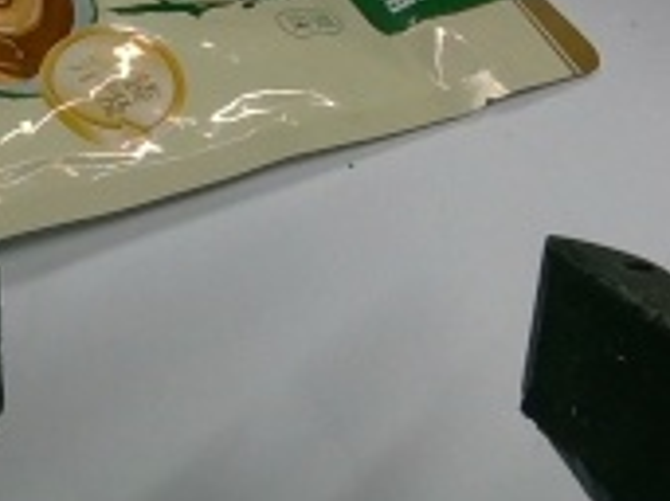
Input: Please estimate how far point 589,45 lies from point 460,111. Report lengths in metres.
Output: 0.045 metres
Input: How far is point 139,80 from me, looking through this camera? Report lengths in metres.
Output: 0.172 metres
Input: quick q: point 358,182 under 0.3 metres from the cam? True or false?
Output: true
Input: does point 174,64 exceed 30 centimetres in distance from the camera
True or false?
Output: false
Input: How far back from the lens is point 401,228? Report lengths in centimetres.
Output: 17.9 centimetres
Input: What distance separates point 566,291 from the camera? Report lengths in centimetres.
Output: 9.9 centimetres
